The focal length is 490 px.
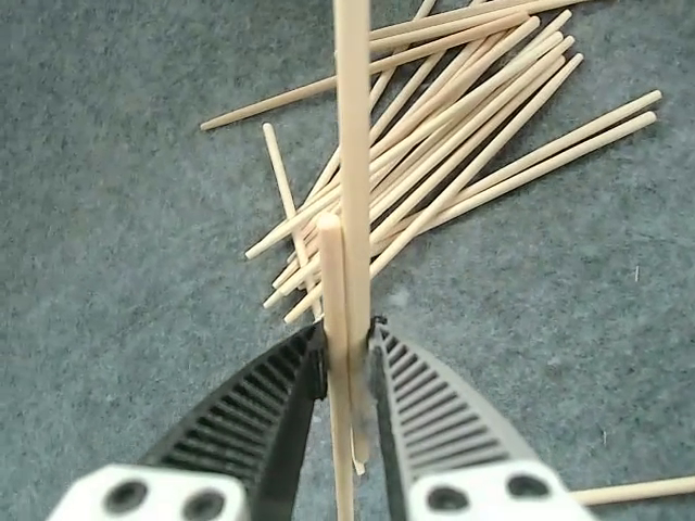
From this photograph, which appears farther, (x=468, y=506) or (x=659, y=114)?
(x=659, y=114)

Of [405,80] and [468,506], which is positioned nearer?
[468,506]

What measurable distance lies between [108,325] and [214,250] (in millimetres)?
80

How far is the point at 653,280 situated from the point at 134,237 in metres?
0.273

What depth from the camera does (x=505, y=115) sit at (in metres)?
0.246

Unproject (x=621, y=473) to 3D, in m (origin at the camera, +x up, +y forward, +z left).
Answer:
(-0.102, 0.229, -0.131)

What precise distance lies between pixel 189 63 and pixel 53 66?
0.093 metres

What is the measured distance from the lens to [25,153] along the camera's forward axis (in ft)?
1.017

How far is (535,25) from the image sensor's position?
245mm

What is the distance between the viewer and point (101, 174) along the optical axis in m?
0.295

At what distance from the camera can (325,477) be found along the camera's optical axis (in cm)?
25.5

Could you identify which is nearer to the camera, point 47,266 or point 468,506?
point 468,506

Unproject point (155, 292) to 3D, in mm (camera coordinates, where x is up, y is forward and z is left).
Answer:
(-22, 285, 105)

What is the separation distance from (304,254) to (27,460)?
220 mm

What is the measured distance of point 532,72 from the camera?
0.242 m

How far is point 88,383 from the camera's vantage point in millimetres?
295

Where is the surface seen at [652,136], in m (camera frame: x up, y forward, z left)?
(0.055, 0.233, -0.147)

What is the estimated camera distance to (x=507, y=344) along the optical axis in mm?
242

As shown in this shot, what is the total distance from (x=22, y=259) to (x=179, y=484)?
293mm

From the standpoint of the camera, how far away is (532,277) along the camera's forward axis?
0.242 meters

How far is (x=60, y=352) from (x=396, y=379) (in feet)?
0.877
